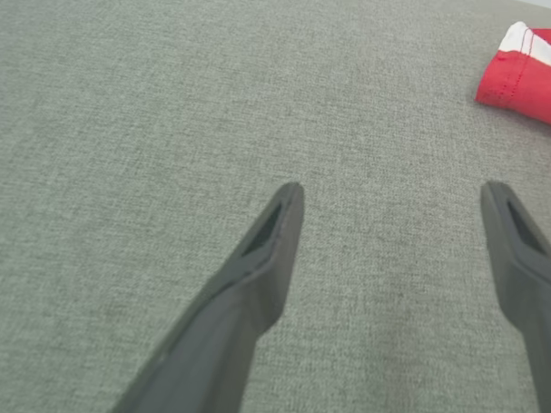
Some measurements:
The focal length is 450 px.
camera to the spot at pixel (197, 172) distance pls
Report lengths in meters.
0.193

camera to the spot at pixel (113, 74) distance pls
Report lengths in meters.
0.228

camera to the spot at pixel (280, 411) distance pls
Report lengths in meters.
0.143

